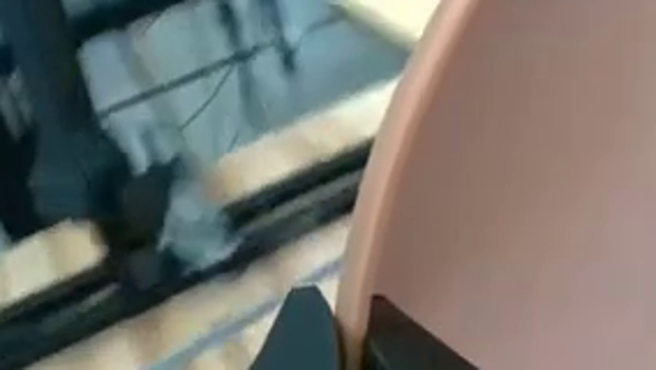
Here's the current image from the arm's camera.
The surface at (426, 364) is less than 200 mm from camera, true? Yes or no?
Yes
Estimate depth: the surface at (192, 195). Report lengths in mm. No need to be exact.
708 mm
I wonder if the surface at (135, 149) is further away from the camera than the surface at (271, 52). Yes or no?
No
Can you tell me which is farther away, the surface at (278, 15) or the surface at (606, 200)?
The surface at (278, 15)
Please report the distance between the lens and the surface at (548, 128). Report lengths in mm. No need to be exact.
120 mm
In the actual world, the surface at (548, 128) is how far from the surface at (278, 15)? Report lengths in mm. No need to be exact.
2753 mm
Measure the surface at (192, 195) to the surface at (135, 149), straight line. Report lengths in mm. No need to be exact.
87 mm
